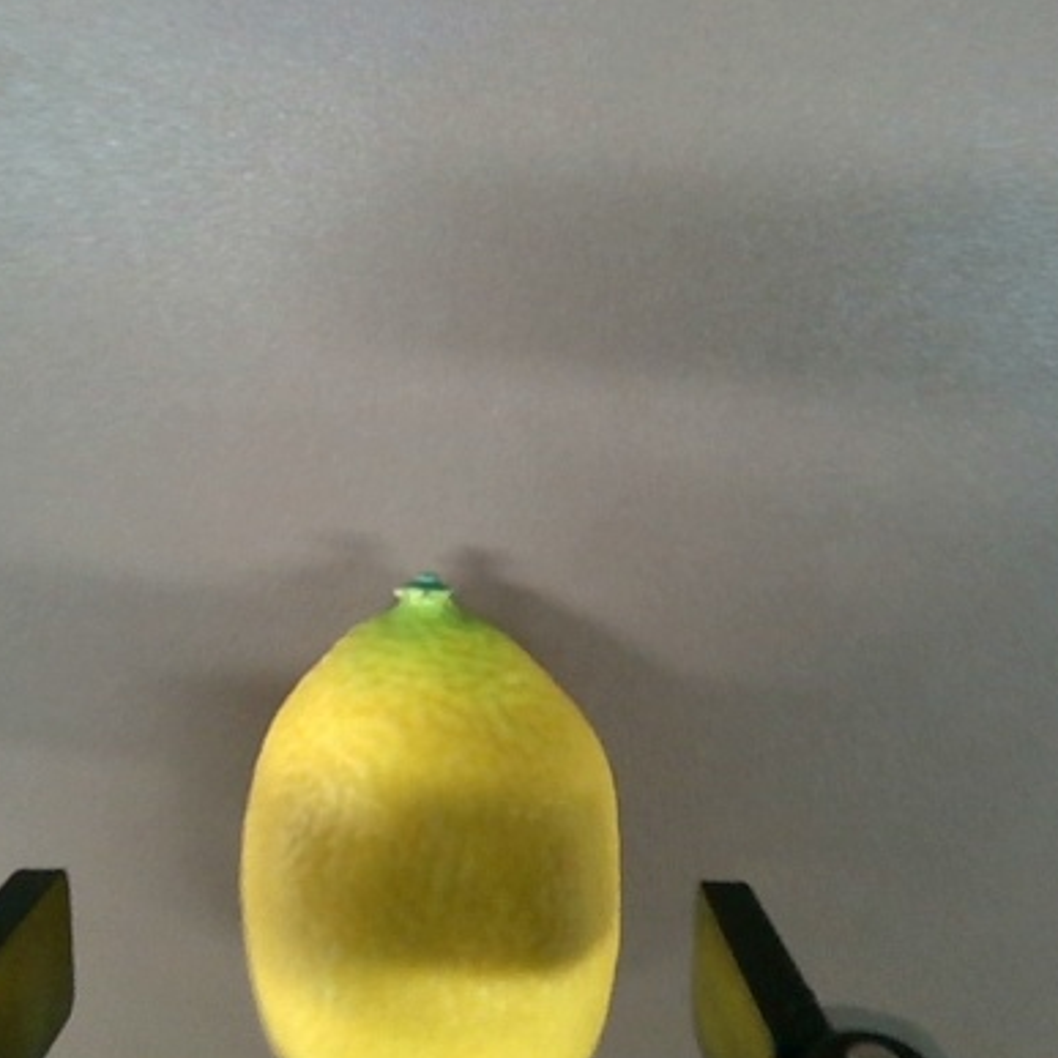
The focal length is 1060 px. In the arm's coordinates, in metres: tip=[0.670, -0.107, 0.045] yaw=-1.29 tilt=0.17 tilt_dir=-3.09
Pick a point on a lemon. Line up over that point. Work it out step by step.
Lemon: at (433, 813)
Where the gripper would land: (384, 932)
Offset right in the image ≈ 0.009 m
Offset up in the image ≈ 0.024 m
Image right, in the arm's axes = (cos(yaw), sin(yaw)) = (cos(-1.29), sin(-1.29)) = (0.277, -0.961)
Image up, in the arm's axes = (-sin(yaw), cos(yaw)) = (0.961, 0.277)
Move = offset right × image right + offset up × image up = 0.009 × (0.277, -0.961) + 0.024 × (0.961, 0.277) = (0.026, -0.002) m
New position = tip + move = (0.670, -0.107) + (0.026, -0.002) = (0.696, -0.109) m
Distance to move = √(0.026² + (-0.002)²) = 0.026 m
Lined up before the move (within 0.02 m)? 0.026 ≥ 0.02, so no
